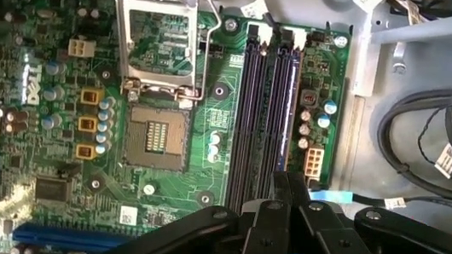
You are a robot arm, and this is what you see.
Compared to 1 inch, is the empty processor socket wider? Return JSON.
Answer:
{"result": true}
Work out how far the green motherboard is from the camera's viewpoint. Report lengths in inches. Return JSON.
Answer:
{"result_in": 8.9}
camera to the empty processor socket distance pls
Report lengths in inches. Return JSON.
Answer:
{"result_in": 8.8}
